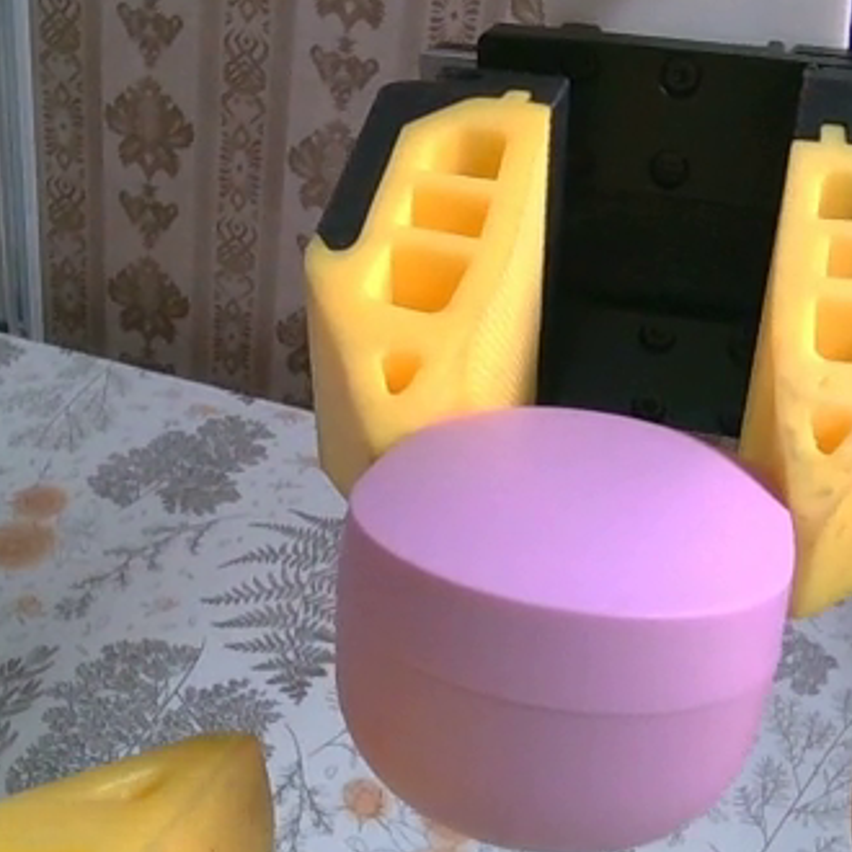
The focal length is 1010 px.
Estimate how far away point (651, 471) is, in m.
0.097
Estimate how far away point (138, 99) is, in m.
0.717
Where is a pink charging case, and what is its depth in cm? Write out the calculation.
Location: (566, 579)
Edges: (339, 600), (776, 662)
Span in pixels = sqrt((776 - 339)^2 + (662 - 600)^2) = 441 px
Real span: about 3.6 cm
Depth = focal length * real span / span in pixels = 1010 * 3.6 / 441 = 8.2 cm
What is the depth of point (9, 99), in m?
0.718
